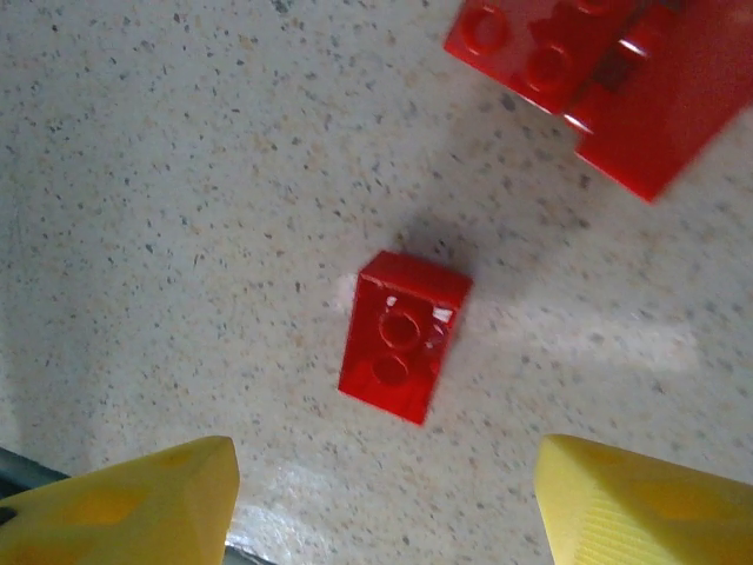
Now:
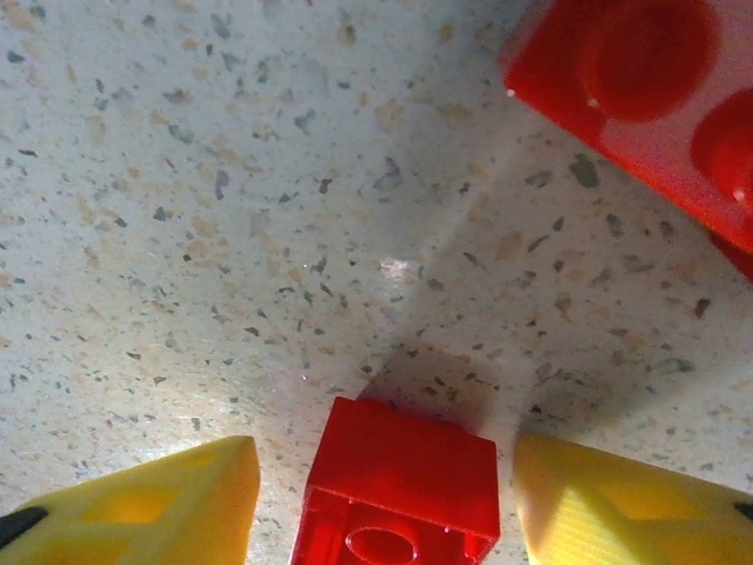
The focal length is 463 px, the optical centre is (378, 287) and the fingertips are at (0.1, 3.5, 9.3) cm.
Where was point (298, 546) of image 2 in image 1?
[351, 330]
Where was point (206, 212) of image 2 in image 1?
[319, 138]
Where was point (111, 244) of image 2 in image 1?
[267, 161]
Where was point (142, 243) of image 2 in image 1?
[284, 159]
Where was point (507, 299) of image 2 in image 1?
[476, 182]
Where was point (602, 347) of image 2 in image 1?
[533, 213]
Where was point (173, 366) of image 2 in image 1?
[289, 243]
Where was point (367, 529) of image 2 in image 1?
[391, 315]
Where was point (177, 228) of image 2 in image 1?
[302, 149]
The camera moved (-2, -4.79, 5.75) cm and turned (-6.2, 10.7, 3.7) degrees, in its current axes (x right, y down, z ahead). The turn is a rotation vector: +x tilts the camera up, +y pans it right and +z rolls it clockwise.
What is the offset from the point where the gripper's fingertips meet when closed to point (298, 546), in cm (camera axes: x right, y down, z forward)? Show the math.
Match in image 1: (351, 330)
Lens distortion: small
Corrected for the turn = (351, 330) rotated by (6.2, -10.7, -3.7) degrees = (264, 285)
Shift in y = 285 − 546 = -261 px
Pixels from centre = 285 − 287 = -2 px
Depth = (focal length × move down − pixels from centre × move ahead) ÷ shift = (463 × (-4.79) − (-2) × 5.75) ÷ (-261) = (-2217.77 − (-11.5)) ÷ (-261) = -2206.27 ÷ (-261) = 8.5 cm
Right of the camera = (x − centre x) × depth ÷ focal length = (298 − 378) × 8.5 ÷ 463 = -1.5 cm
Down from the camera = (y − centre y) × depth ÷ focal length = (546 − 287) × 8.5 ÷ 463 = 4.8 cm
Offset = (right, down, depth) − fingertips = (-1.5, 4.8, 8.5) − (0.1, 3.5, 9.3) = (-1.6, 1.3, -0.8) cm
Is that point where the fingertips would close? yes
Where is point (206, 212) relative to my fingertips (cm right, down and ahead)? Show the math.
Match in image 1: (319, 138)
Lens distortion: small
Corrected for the turn = (319, 138) rotated by (6.2, -10.7, -3.7) degrees = (211, 79)
Shift in y = 79 − 212 = -133 px
Pixels from centre = 79 − 287 = -208 px
Depth = (focal length × move down − pixels from centre × move ahead) ÷ shift = (463 × (-4.79) − (-208) × 5.75) ÷ (-133) = (-2217.77 − (-1196)) ÷ (-133) = -1021.77 ÷ (-133) = 7.7 cm
Right of the camera = (x − centre x) × depth ÷ focal length = (206 − 378) × 7.7 ÷ 463 = -2.9 cm
Down from the camera = (y − centre y) × depth ÷ focal length = (212 − 287) × 7.7 ÷ 463 = -1.2 cm
Offset = (right, down, depth) − fingertips = (-2.9, -1.2, 7.7) − (0.1, 3.5, 9.3) = (-3.0, -4.7, -1.6) cm
Is that point where the fingertips would close? no
